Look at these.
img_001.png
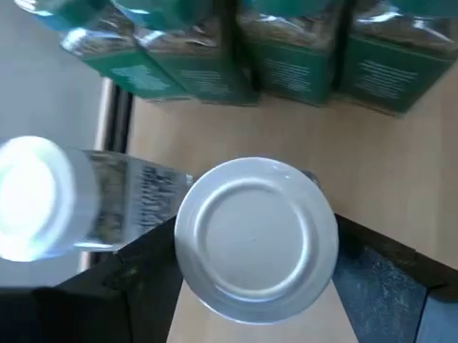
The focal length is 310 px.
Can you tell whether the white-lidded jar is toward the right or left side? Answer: left
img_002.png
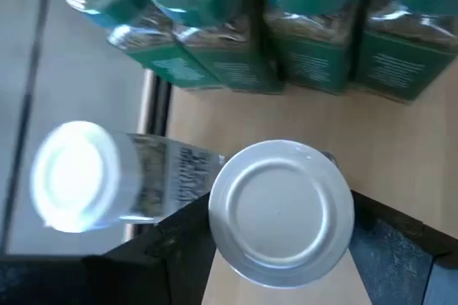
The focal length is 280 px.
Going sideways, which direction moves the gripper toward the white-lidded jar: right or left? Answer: left
